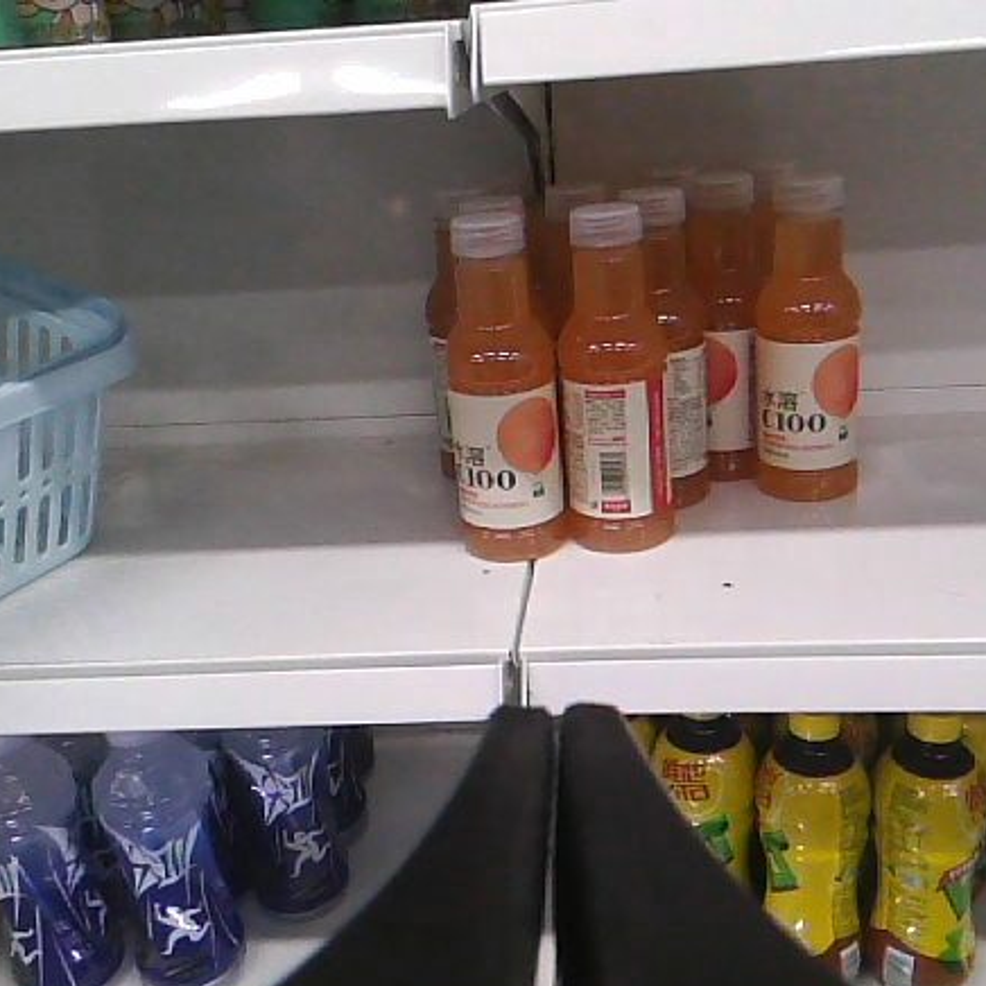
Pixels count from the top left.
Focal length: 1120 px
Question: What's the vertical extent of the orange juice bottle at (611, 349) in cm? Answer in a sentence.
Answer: It's 18.9 centimeters tall.

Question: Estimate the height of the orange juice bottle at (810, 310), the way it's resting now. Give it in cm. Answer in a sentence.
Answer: Its top is 18.5 centimeters up.

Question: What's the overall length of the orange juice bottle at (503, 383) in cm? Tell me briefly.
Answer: Roughly 19.6 centimeters.

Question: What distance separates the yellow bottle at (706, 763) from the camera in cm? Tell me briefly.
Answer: About 68.6 centimeters from the camera.

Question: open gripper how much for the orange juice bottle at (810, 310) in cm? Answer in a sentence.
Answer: I'd put it at 5.7 centimeters.

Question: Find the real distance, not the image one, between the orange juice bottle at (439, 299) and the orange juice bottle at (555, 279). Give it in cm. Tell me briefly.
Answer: approx 11.8 centimeters

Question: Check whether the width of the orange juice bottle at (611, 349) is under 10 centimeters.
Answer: yes

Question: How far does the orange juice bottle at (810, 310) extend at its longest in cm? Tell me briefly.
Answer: Around 19.5 centimeters long.

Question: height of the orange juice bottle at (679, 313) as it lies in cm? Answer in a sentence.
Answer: It's 18.8 centimeters tall.

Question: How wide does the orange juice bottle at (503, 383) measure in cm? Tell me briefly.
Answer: Just about 6.1 centimeters.

